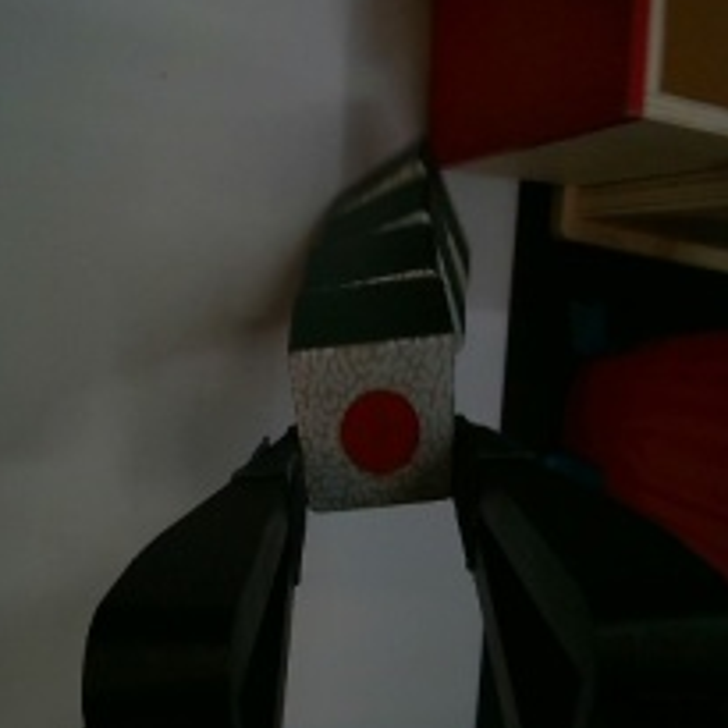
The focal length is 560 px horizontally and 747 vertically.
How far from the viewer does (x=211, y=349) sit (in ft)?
0.614

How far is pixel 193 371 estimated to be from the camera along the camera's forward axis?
0.607 feet

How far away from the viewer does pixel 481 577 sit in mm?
120

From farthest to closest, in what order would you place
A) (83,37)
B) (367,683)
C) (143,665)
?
(367,683), (83,37), (143,665)

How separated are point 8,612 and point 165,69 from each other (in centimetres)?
13.5

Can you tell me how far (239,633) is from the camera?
74 millimetres

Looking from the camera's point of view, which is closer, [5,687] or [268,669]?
[268,669]

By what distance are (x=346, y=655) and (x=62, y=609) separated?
10.6 centimetres

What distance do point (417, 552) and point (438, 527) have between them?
0.042 ft

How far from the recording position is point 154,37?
6.69 inches

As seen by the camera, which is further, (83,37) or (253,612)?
(83,37)

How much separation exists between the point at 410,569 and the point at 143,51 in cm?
17.2

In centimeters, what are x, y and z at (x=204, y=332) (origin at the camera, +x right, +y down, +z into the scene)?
(-5.4, -0.8, 18.5)

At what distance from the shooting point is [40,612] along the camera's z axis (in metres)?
0.168

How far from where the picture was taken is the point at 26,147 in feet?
0.511

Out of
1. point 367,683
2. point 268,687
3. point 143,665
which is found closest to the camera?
point 143,665

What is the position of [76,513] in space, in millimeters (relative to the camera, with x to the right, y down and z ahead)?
(-91, 35, 171)

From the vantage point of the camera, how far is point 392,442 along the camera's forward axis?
0.419 ft

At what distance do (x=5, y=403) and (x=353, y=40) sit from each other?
148 millimetres

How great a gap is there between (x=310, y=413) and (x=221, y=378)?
7.5 centimetres

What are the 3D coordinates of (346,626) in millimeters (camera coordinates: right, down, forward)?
(-7, 78, 218)

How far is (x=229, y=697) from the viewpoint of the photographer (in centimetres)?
6.9

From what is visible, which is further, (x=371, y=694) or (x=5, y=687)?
(x=371, y=694)
